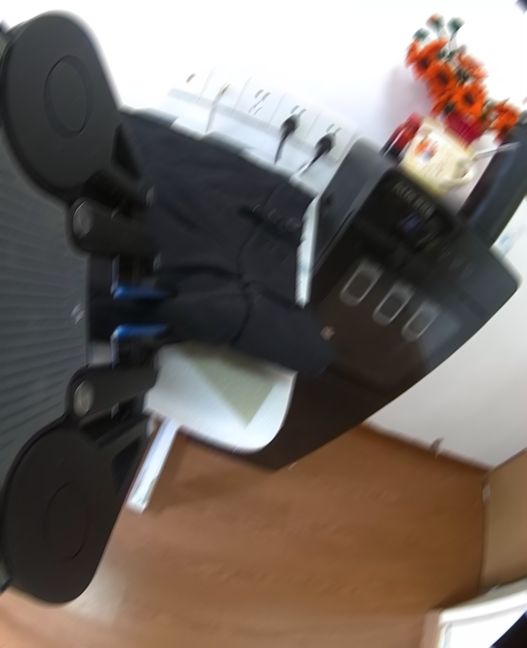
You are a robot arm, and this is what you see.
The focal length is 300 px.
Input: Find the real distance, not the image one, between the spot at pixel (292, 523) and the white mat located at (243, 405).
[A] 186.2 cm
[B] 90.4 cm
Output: B
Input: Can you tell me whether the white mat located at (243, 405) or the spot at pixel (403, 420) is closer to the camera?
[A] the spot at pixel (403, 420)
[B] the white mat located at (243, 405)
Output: B
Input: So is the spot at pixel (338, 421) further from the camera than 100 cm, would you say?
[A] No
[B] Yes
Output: A
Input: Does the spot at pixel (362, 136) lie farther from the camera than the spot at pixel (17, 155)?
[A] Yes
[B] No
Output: A
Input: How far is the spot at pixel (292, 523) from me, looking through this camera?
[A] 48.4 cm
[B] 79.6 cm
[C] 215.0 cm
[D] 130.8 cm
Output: B
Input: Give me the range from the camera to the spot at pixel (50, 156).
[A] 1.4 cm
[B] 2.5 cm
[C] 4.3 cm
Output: C
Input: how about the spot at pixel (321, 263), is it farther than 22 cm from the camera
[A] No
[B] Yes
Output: B
